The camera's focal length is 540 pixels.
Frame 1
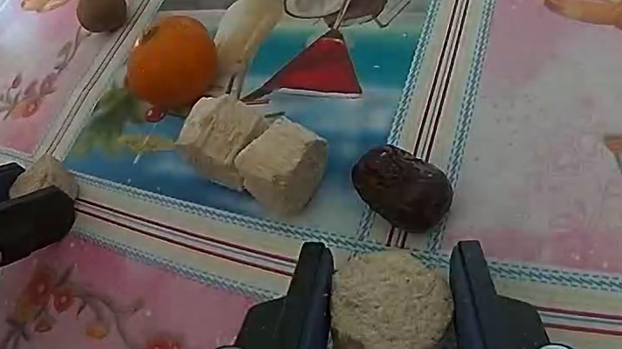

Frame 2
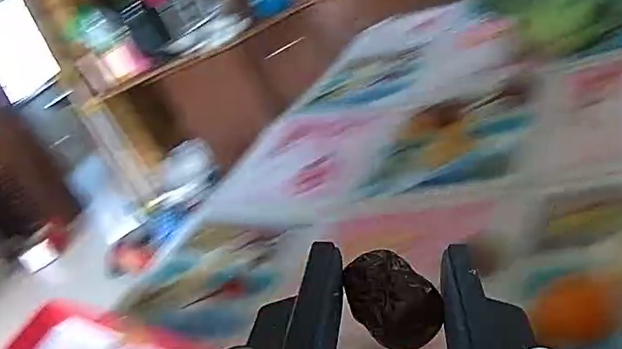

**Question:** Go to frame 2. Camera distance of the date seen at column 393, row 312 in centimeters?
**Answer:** 11.2 centimetres

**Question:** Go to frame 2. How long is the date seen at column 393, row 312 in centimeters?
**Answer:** 2.6 centimetres

